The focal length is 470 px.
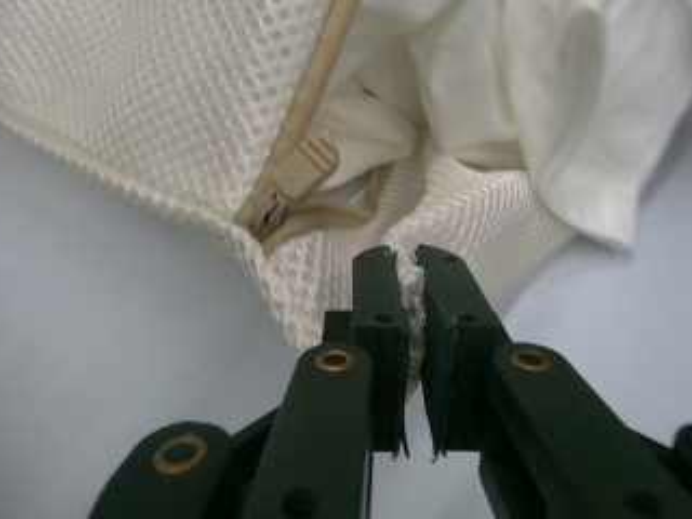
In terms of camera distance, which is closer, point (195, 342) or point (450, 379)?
point (450, 379)

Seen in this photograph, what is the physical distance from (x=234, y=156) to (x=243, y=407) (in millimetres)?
84

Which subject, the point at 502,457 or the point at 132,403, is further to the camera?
the point at 132,403

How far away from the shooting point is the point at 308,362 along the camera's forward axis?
0.228 feet

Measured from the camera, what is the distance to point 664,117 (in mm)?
163

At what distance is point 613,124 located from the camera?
16.2 centimetres

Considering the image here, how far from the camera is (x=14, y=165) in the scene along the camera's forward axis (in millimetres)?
231

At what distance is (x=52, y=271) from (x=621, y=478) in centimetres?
20.6

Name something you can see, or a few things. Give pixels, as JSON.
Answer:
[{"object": "bag", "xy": [459, 206]}]

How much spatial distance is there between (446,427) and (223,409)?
9.4cm

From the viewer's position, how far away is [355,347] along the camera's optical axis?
73 millimetres

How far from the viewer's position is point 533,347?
0.231ft

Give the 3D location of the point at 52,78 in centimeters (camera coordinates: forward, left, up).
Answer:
(15.7, 9.7, 6.0)

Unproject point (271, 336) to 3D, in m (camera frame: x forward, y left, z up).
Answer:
(0.165, 0.026, -0.027)

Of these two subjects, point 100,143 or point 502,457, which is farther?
point 100,143

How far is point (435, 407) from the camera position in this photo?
0.08m

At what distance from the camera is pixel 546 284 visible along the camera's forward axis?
0.17m

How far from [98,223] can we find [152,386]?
84 millimetres
